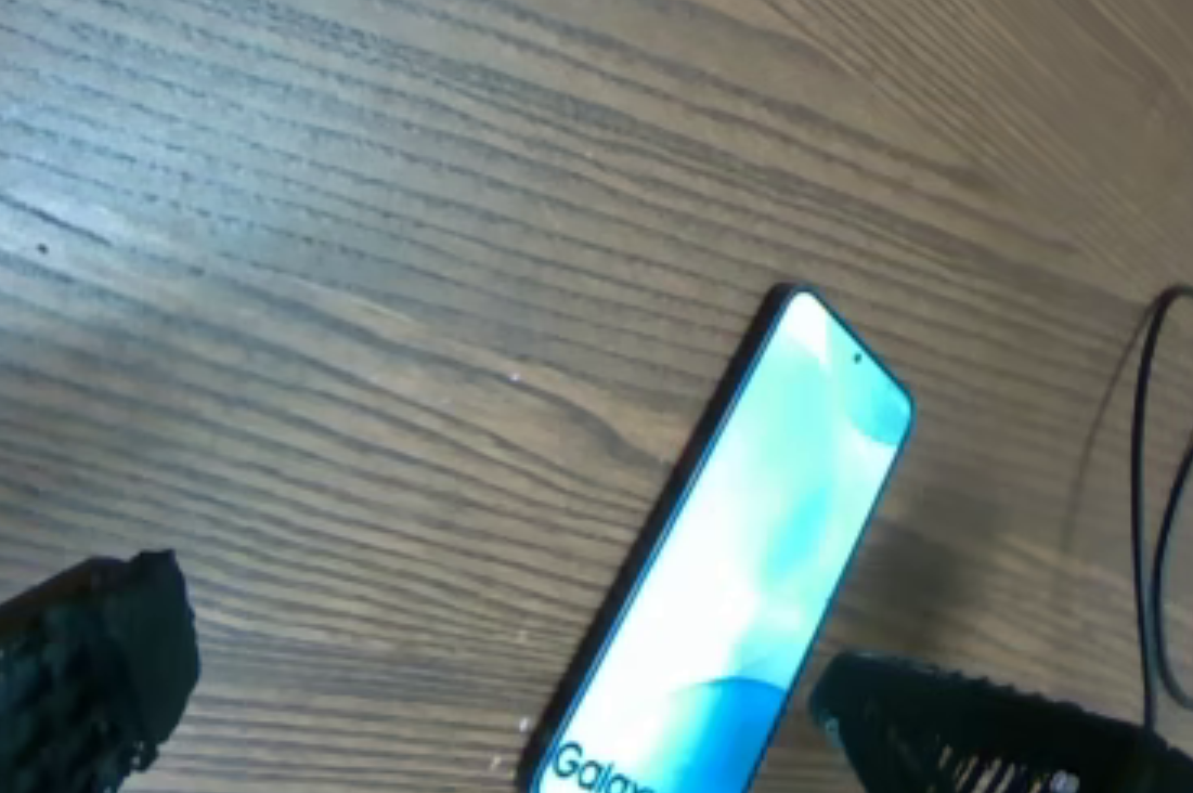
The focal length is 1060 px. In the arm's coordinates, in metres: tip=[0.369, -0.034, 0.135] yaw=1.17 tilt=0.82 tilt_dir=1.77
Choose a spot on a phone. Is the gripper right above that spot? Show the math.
Phone: pixel (729, 560)
Going straight down, the gripper lands at: (166, 395)
Gap right in the image ≈ 0.146 m
Gap up in the image ≈ -0.062 m
Image right, in the arm's axes = (cos(yaw), sin(yaw)) = (cos(1.17), sin(1.17)) = (0.390, 0.921)
Image up, in the arm's axes = (-sin(yaw), cos(yaw)) = (-0.921, 0.390)
Move = gap right × image right + gap up × image up = 0.146 × (0.390, 0.921) + (-0.062) × (-0.921, 0.390) = (0.114, 0.110) m
Target = tip + move = (0.369, -0.034) + (0.114, 0.110) = (0.483, 0.076) m
Distance to move = √(0.114² + 0.110²) = 0.158 m
Lined up (within 0.02 m)? 0.158 ≥ 0.02, so no
